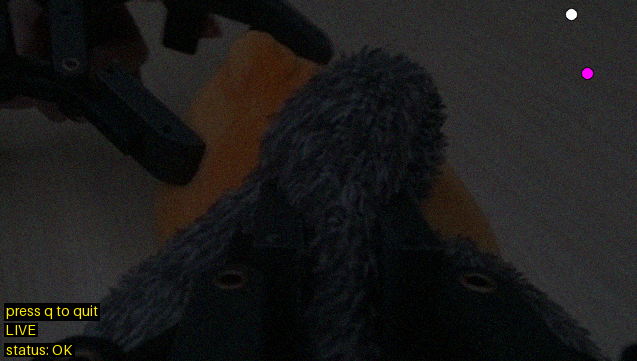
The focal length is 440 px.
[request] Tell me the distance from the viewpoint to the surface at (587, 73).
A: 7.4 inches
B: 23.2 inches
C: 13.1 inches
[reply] C
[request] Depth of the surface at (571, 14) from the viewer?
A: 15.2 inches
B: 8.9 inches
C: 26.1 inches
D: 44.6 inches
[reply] A
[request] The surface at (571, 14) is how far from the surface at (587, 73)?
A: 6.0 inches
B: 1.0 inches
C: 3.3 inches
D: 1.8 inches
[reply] C
